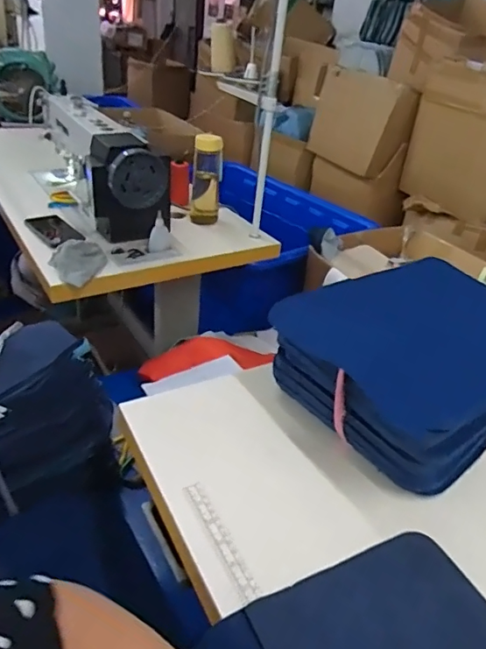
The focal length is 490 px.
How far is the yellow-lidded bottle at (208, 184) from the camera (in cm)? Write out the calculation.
Endpoints: (210, 133), (202, 224)
Actual size ≈ 22.5 cm
Size in the image = √((210 − 202)² + (224 − 133)²) = 91 px
Distance = focal length × actual size / size in the image = 490 × 22.5 / 91 = 121.2 cm
